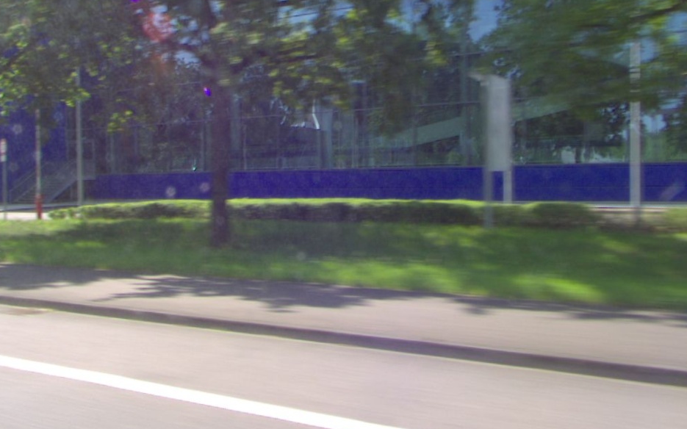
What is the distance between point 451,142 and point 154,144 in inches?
1147

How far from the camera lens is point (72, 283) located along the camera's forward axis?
35.1ft

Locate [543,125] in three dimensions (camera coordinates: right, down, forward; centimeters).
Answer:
(1269, -547, 4738)

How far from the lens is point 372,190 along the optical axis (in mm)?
37341

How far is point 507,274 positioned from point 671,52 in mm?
7495

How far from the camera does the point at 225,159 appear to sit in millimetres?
15868

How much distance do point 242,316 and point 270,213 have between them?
15.1 meters

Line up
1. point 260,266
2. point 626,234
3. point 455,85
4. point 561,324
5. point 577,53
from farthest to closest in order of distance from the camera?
point 455,85 > point 626,234 > point 577,53 > point 260,266 > point 561,324

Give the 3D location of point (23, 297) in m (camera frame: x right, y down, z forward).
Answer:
(-4.45, 1.11, 9.68)

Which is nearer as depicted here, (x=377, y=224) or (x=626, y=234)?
(x=626, y=234)

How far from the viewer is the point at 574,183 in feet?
108

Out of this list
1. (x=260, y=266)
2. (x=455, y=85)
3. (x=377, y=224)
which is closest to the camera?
(x=260, y=266)

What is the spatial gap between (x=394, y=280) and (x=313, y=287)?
112 cm

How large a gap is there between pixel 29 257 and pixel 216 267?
4570 mm

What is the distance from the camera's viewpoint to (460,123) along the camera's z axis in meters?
50.7

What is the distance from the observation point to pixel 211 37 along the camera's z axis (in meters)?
16.0

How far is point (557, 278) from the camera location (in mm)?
10804

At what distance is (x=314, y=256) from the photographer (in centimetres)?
1383

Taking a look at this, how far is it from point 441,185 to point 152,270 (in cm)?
2523

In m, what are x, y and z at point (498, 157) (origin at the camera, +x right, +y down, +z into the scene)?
(4.12, -1.49, 19.86)

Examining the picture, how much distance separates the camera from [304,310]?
336 inches

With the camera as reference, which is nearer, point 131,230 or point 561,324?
point 561,324
